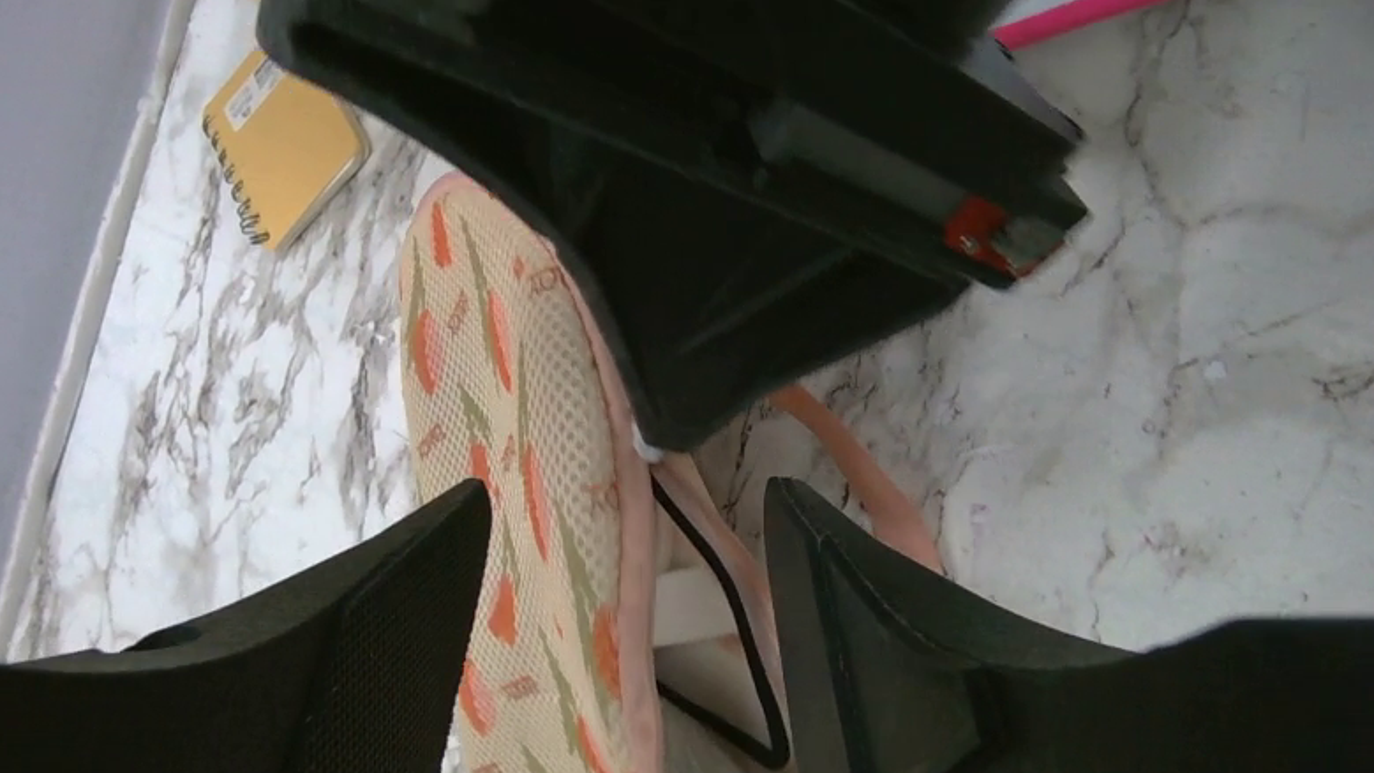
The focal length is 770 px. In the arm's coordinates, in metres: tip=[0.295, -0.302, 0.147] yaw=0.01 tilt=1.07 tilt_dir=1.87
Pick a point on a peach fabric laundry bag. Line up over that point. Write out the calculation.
Peach fabric laundry bag: pixel (621, 694)
Where the gripper would land: (811, 493)
Offset right in the picture ≈ -0.013 m
Offset up in the picture ≈ -0.045 m
Picture right, in the arm's axes = (cos(yaw), sin(yaw)) = (cos(0.01), sin(0.01)) = (1.000, 0.010)
Picture up, in the arm's axes = (-sin(yaw), cos(yaw)) = (-0.010, 1.000)
Move = offset right × picture right + offset up × picture up = -0.013 × (1.000, 0.010) + (-0.045) × (-0.010, 1.000) = (-0.013, -0.045) m
Target = tip + move = (0.295, -0.302) + (-0.013, -0.045) = (0.282, -0.347) m
Length of the move = √((-0.013)² + (-0.045)²) = 0.047 m
Lined up before moving (within 0.02 m)? 0.047 ≥ 0.02, so no
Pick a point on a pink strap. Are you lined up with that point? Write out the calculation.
Pink strap: pixel (891, 517)
Where the gripper would land: (811, 493)
Offset right in the picture ≈ 0.027 m
Offset up in the picture ≈ -0.008 m
Picture right, in the arm's axes = (cos(yaw), sin(yaw)) = (cos(0.01), sin(0.01)) = (1.000, 0.010)
Picture up, in the arm's axes = (-sin(yaw), cos(yaw)) = (-0.010, 1.000)
Move = offset right × picture right + offset up × picture up = 0.027 × (1.000, 0.010) + (-0.008) × (-0.010, 1.000) = (0.027, -0.008) m
Target = tip + move = (0.295, -0.302) + (0.027, -0.008) = (0.322, -0.310) m
Length of the move = √(0.027² + (-0.008)²) = 0.028 m
Lined up (within 0.02 m)? 0.028 ≥ 0.02, so no
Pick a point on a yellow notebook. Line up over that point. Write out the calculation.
Yellow notebook: pixel (284, 135)
Where the gripper would land: (811, 493)
Offset right in the picture ≈ -0.267 m
Offset up in the picture ≈ 0.184 m
Picture right, in the arm's axes = (cos(yaw), sin(yaw)) = (cos(0.01), sin(0.01)) = (1.000, 0.010)
Picture up, in the arm's axes = (-sin(yaw), cos(yaw)) = (-0.010, 1.000)
Move = offset right × picture right + offset up × picture up = -0.267 × (1.000, 0.010) + 0.184 × (-0.010, 1.000) = (-0.269, 0.181) m
Target = tip + move = (0.295, -0.302) + (-0.269, 0.181) = (0.026, -0.121) m
Length of the move = √((-0.269)² + 0.181²) = 0.324 m
Lined up before moving (within 0.02 m)? 0.324 ≥ 0.02, so no
